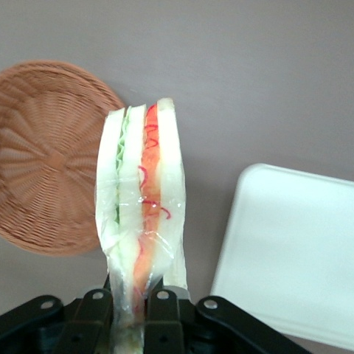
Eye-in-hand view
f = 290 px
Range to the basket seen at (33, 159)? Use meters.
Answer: 0.458
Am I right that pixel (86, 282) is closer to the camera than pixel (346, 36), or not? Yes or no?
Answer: No.
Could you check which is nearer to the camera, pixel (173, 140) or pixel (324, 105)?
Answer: pixel (173, 140)
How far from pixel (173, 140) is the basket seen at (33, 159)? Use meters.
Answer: 0.372
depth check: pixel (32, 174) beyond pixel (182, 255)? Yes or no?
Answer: Yes.
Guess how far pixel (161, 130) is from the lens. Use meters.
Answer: 0.174
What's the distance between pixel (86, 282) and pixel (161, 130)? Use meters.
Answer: 0.420
